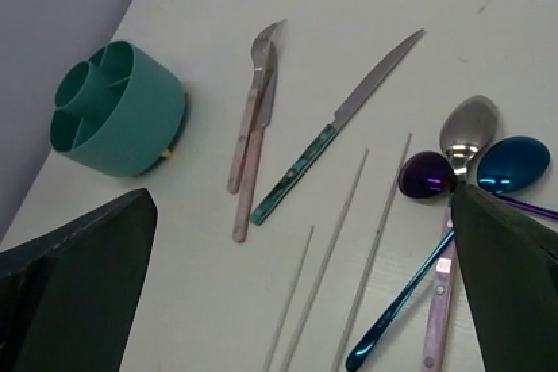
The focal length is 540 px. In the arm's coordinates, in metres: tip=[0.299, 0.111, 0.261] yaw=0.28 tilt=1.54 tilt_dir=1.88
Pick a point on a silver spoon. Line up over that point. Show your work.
Silver spoon: at (468, 131)
Where the gripper would land: (541, 368)
Offset right in the image ≈ -0.007 m
Offset up in the image ≈ 0.157 m
Image right, in the arm's axes = (cos(yaw), sin(yaw)) = (cos(0.28), sin(0.28)) = (0.961, 0.276)
Image up, in the arm's axes = (-sin(yaw), cos(yaw)) = (-0.276, 0.961)
Move = offset right × image right + offset up × image up = -0.007 × (0.961, 0.276) + 0.157 × (-0.276, 0.961) = (-0.050, 0.149) m
New position = tip + move = (0.299, 0.111) + (-0.050, 0.149) = (0.249, 0.260) m
Length of the move = √((-0.050)² + 0.149²) = 0.157 m
Lined up before the move (within 0.02 m)? 0.157 ≥ 0.02, so no
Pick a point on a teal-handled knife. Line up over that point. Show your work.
Teal-handled knife: at (383, 69)
Where the gripper would land: (541, 368)
Offset right in the image ≈ -0.072 m
Offset up in the image ≈ 0.260 m
Image right, in the arm's axes = (cos(yaw), sin(yaw)) = (cos(0.28), sin(0.28)) = (0.961, 0.276)
Image up, in the arm's axes = (-sin(yaw), cos(yaw)) = (-0.276, 0.961)
Move = offset right × image right + offset up × image up = -0.072 × (0.961, 0.276) + 0.260 × (-0.276, 0.961) = (-0.141, 0.230) m
New position = tip + move = (0.299, 0.111) + (-0.141, 0.230) = (0.158, 0.341) m
Length of the move = √((-0.141)² + 0.230²) = 0.270 m
Lined up before the move (within 0.02 m)? 0.270 ≥ 0.02, so no
